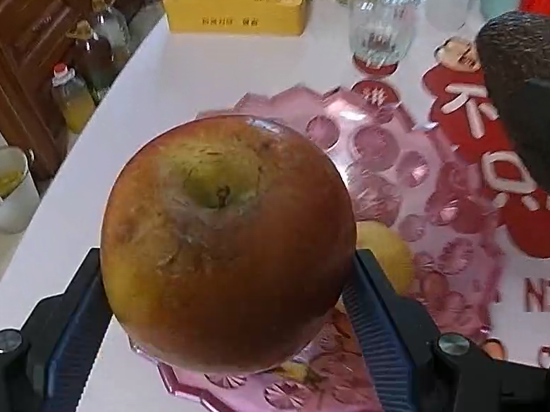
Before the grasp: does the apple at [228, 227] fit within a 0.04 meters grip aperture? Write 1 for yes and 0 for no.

0

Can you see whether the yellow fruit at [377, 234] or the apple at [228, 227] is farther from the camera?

The yellow fruit.

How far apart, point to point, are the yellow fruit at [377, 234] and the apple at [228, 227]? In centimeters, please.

22 centimeters.

